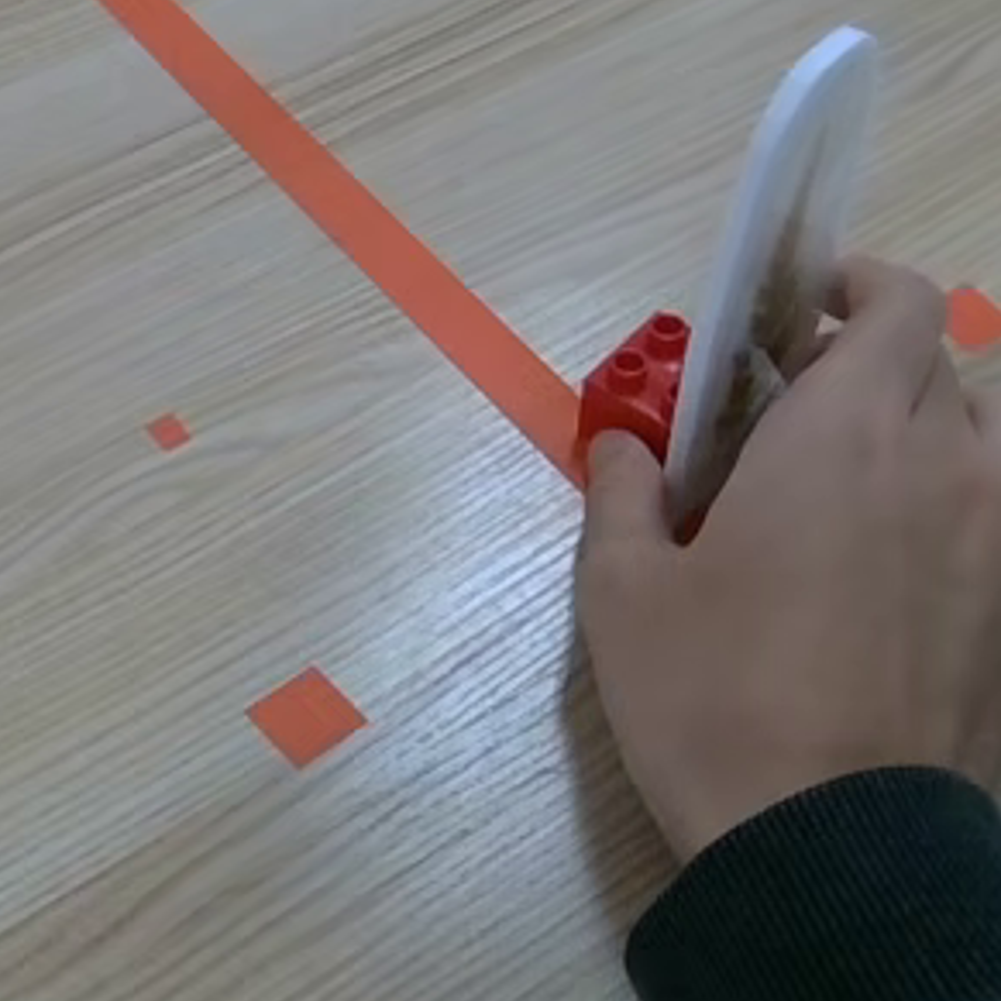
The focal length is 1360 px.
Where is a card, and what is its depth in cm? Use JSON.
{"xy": [755, 321], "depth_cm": 28.6}
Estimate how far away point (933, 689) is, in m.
0.25
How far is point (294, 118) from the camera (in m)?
0.40
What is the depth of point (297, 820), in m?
0.29
